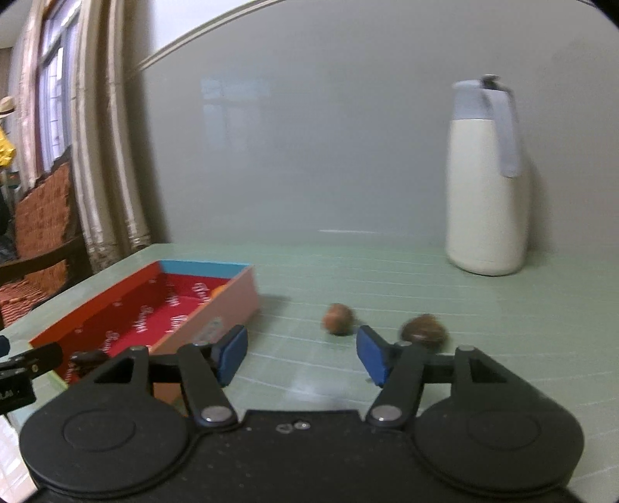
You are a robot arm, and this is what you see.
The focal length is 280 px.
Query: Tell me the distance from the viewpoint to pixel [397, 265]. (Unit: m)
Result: 0.417 m
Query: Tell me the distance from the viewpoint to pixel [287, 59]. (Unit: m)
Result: 0.456 m
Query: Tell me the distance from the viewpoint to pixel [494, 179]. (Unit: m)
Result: 0.285 m
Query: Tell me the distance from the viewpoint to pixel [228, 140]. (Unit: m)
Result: 0.575 m
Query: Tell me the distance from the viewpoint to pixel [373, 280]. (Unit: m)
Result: 0.384 m
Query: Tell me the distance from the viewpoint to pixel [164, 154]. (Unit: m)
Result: 0.664 m
